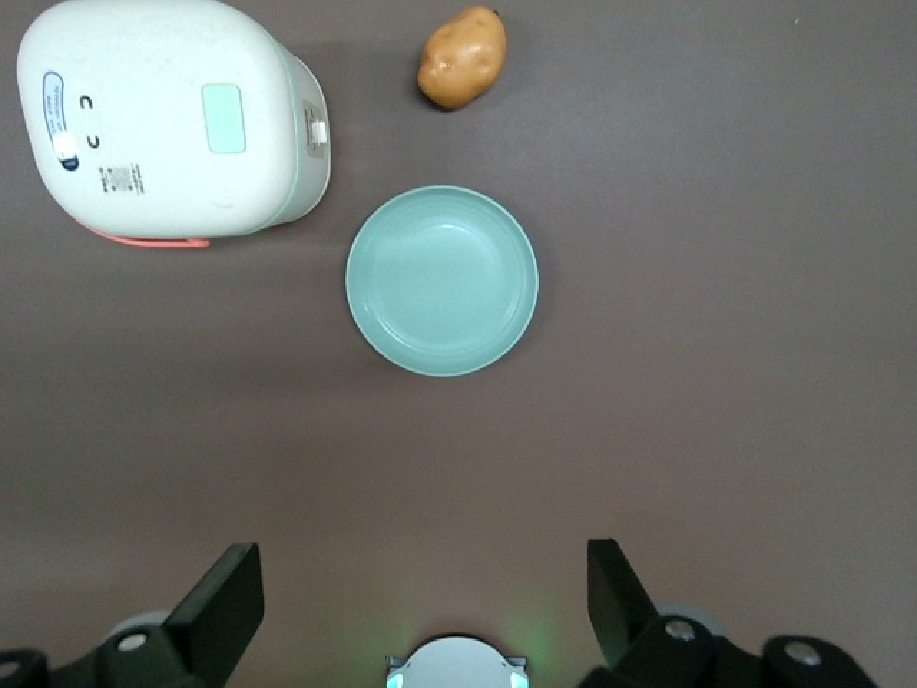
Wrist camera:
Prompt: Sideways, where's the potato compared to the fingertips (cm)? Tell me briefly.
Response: From here, 0.6 cm to the right.

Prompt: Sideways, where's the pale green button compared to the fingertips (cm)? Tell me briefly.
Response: From here, 15.7 cm to the left.

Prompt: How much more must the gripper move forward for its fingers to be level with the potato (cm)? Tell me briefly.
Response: It's 36.4 cm.

